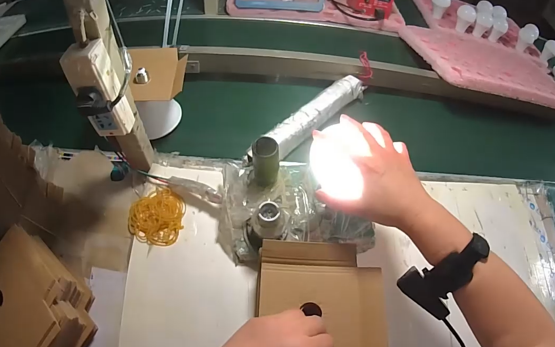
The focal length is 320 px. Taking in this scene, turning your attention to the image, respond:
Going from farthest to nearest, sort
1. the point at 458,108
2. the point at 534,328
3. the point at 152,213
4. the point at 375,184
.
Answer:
the point at 458,108
the point at 152,213
the point at 375,184
the point at 534,328

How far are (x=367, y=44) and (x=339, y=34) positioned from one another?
0.090m

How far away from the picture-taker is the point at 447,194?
544 millimetres

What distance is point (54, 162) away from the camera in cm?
53.6

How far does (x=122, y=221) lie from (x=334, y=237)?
0.342 meters

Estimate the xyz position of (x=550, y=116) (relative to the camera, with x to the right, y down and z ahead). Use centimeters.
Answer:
(78.9, -16.6, 68.1)

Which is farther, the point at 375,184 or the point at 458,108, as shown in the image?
the point at 458,108

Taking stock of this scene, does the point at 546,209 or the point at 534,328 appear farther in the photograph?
the point at 546,209

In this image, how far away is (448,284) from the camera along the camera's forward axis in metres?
0.298

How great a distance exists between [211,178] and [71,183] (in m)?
0.276

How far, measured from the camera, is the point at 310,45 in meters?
0.926

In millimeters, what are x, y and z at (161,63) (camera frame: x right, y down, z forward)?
(-227, -207, 567)

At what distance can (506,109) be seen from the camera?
705 millimetres

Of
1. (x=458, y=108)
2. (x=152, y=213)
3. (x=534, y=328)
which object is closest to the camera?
(x=534, y=328)

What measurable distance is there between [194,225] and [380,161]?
0.296 metres

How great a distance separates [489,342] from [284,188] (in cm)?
35.2

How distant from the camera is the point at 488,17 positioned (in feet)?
2.681

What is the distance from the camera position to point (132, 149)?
1.537 ft

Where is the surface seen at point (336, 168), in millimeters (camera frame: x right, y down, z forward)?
(68, -6, 368)

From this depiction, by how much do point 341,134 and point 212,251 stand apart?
9.91 inches

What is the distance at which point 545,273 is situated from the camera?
1.447 ft

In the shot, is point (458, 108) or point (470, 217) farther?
point (458, 108)

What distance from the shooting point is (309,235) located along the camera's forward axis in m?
0.466
